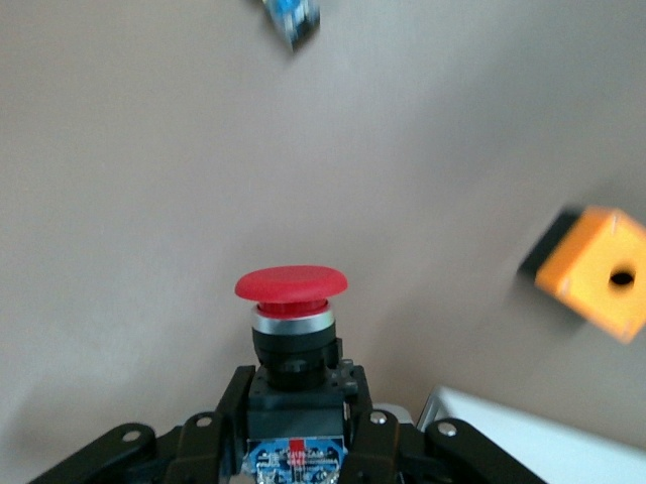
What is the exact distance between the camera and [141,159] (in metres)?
0.338

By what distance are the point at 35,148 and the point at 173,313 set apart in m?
0.186

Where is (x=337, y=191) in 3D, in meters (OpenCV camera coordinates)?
(0.011, -0.046, 0.345)

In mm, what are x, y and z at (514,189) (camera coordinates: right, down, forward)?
(168, -49, 345)

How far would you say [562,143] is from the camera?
0.338 m

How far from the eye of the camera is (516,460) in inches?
3.75

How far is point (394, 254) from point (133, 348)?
26.2cm

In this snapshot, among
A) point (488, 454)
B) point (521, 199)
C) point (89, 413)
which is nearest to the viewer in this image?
point (488, 454)

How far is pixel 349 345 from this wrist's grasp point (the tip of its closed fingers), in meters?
0.214

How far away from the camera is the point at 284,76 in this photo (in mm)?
326

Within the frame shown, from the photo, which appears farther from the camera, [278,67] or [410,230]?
[410,230]

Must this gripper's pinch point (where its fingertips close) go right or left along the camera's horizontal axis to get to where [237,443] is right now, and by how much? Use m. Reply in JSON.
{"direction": "left", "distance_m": 0.018}

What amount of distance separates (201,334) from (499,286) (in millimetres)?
283

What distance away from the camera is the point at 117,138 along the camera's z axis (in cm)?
33.5

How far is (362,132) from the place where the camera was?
335mm

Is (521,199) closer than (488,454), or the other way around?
(488,454)

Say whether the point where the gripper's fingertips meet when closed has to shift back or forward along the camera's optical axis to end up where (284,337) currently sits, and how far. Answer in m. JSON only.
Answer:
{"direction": "back", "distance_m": 0.030}

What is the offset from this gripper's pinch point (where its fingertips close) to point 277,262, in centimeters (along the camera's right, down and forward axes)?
(-3.3, -4.2, 19.3)

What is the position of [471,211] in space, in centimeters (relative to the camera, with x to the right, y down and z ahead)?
(13.1, -2.9, 34.9)

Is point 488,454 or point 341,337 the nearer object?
point 488,454

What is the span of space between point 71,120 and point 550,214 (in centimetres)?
42.9

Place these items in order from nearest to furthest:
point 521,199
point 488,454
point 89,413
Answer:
point 488,454 → point 521,199 → point 89,413

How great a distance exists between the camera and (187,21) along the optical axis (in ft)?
1.042

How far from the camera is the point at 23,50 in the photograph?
1.054 feet

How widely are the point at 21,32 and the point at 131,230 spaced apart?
0.181 meters

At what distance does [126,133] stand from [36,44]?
9.8 cm

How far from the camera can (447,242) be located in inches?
13.93
